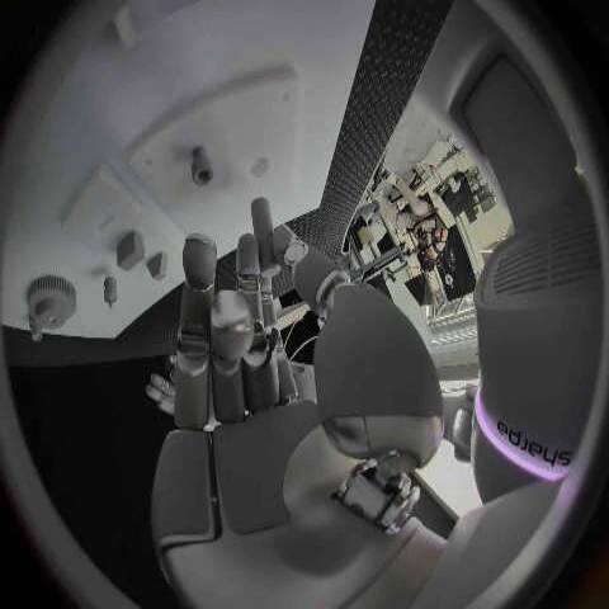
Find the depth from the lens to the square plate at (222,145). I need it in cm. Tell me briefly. About 8.9 cm from the camera.
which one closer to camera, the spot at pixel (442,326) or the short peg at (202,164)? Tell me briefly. The short peg at (202,164) is the nearer one.
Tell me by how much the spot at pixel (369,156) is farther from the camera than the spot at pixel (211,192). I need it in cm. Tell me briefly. 6.5 cm behind.
